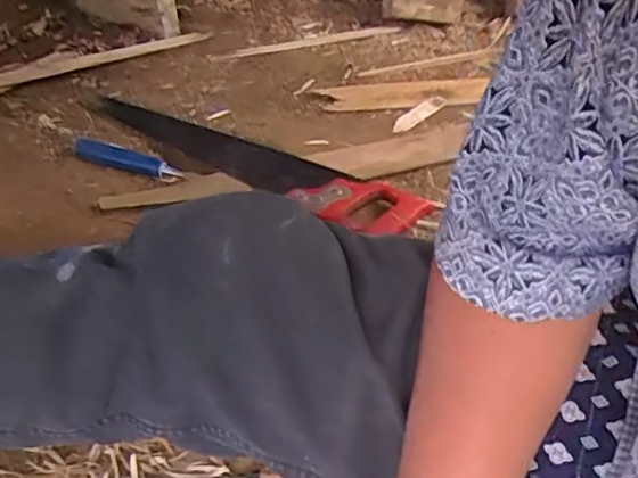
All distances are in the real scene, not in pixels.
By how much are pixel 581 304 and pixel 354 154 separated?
0.538m

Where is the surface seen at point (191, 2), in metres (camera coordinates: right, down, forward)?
(-0.228, -0.423, 1.169)

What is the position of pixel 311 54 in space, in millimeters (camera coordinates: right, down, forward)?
(-12, -300, 1057)

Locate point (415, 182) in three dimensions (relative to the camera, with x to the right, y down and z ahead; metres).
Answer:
(0.120, -0.071, 0.816)

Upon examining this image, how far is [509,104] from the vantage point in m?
0.291

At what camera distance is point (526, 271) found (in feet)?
0.987

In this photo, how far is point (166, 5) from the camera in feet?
3.335

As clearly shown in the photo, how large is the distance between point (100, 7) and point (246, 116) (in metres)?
0.339

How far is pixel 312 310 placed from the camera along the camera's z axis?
391 mm

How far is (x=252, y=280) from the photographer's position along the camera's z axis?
0.404 meters

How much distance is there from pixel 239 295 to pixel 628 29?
0.255m

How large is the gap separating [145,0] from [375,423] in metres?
0.842

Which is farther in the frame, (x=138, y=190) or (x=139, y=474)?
(x=138, y=190)

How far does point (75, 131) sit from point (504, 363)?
2.264 feet

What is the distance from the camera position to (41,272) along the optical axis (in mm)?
467

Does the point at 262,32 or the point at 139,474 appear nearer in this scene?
the point at 139,474

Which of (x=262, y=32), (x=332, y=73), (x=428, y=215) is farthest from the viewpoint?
(x=262, y=32)

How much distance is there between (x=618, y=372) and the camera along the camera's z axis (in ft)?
1.198

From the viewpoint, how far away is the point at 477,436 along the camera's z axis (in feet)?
1.031

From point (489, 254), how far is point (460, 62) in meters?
0.869

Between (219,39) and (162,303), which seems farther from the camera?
(219,39)

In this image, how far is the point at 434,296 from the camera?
340mm

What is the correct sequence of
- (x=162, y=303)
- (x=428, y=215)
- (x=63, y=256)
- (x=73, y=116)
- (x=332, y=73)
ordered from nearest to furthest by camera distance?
(x=162, y=303)
(x=63, y=256)
(x=428, y=215)
(x=73, y=116)
(x=332, y=73)
